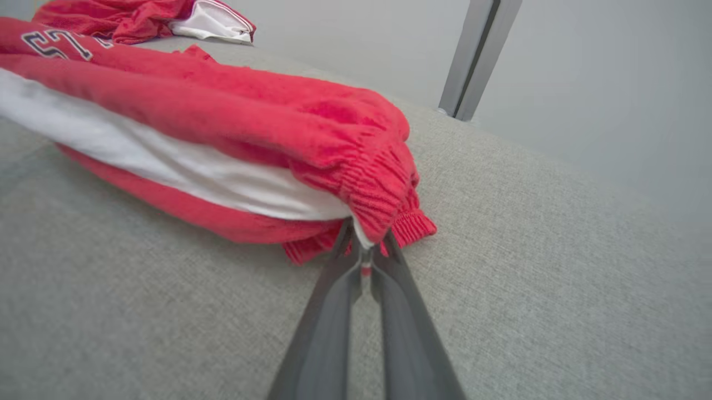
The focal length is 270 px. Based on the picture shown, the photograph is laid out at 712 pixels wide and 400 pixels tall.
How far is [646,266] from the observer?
17.4cm

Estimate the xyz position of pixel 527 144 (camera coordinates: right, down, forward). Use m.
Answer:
(0.348, -0.109, 0.547)

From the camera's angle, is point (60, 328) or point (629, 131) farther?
point (629, 131)

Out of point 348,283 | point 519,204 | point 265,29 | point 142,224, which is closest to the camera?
point 348,283

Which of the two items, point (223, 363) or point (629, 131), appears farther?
point (629, 131)

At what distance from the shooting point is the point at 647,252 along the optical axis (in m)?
0.184

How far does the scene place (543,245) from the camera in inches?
6.90

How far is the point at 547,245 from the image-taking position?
17.6 cm

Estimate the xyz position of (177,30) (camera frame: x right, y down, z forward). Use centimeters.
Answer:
(-27.5, -26.1, 41.4)

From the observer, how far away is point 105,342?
0.391 ft

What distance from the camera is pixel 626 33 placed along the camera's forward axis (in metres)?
0.381

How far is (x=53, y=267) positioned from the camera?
14.1 cm

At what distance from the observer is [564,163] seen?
261 mm

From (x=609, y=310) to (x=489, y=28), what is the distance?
19.78 inches

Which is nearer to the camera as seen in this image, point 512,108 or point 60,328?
point 60,328

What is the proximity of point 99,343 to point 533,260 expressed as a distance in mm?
232

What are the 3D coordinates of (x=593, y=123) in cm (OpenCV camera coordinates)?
(41.7, -13.2, 46.6)

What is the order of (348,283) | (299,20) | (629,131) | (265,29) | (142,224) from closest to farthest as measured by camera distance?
(348,283) < (142,224) < (629,131) < (299,20) < (265,29)

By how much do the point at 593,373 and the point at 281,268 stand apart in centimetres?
16.2

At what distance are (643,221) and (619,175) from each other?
1.254ft

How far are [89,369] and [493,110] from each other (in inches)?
24.97

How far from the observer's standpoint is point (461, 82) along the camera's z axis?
1.801 feet

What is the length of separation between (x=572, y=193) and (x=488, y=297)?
0.144 metres
